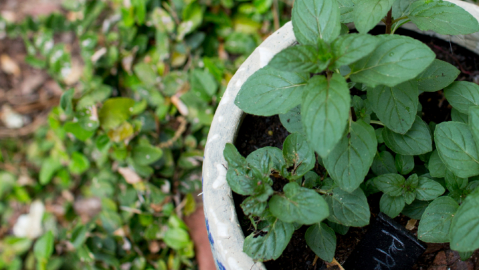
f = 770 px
* **longest side of the green mint leaf at 391,62:** 5.1 cm
* **the green mint leaf at 391,62 width across:** 3.1 cm
